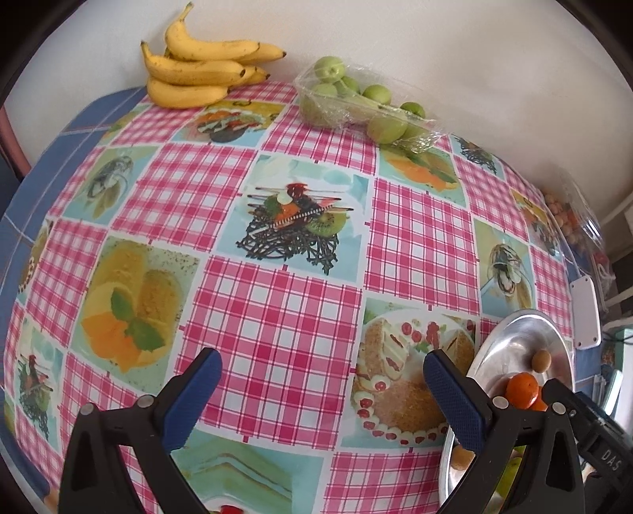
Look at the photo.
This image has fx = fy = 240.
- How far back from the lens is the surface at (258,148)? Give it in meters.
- Roughly 0.22 m.
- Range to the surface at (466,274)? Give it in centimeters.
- The camera is 21 cm from the surface at (466,274).
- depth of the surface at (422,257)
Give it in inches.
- I'd estimate 8 in.
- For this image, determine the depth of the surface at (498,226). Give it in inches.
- It's roughly 10 in from the lens.
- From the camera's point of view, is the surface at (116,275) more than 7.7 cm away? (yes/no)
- Yes.
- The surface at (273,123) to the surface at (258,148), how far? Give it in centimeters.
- That's roughly 6 cm.
